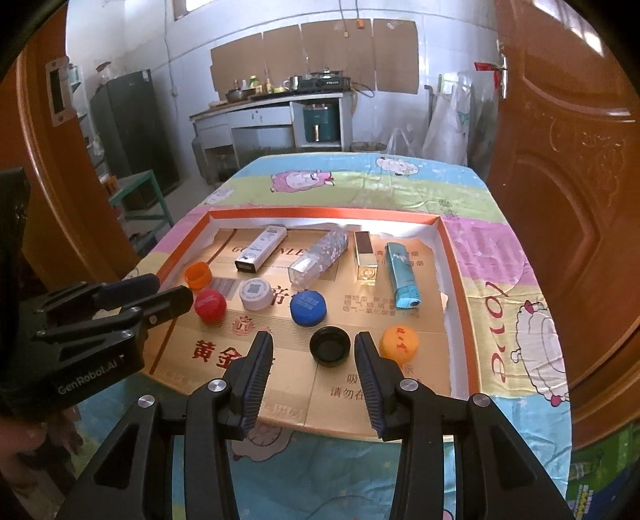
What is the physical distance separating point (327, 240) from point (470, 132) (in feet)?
4.54

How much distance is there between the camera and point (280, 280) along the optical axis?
239 millimetres

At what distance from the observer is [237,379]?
8.2 centimetres

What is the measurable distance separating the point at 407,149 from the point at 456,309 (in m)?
1.16

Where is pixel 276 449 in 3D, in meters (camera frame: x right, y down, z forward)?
(-0.026, 0.117, 0.134)

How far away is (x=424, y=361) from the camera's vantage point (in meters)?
0.17

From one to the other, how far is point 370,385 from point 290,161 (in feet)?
1.76

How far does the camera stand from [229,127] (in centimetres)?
150.1

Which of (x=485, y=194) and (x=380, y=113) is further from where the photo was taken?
(x=380, y=113)

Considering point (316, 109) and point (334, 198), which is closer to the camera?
point (334, 198)

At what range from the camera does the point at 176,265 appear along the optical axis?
0.842ft

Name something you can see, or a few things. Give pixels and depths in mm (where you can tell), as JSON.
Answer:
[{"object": "teal lighter", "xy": [402, 275], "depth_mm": 215}, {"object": "gold case", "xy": [365, 258], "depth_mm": 228}, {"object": "orange-rimmed tray", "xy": [456, 288], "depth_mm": 187}, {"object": "clear case", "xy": [317, 260]}]

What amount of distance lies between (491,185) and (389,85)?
1278mm

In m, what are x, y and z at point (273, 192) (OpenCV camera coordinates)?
(-0.072, -0.140, 0.402)

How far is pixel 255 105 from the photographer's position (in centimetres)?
132.7

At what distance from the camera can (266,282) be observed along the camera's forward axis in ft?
0.72

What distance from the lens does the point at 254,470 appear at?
12.3 centimetres

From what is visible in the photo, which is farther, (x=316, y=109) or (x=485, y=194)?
(x=316, y=109)
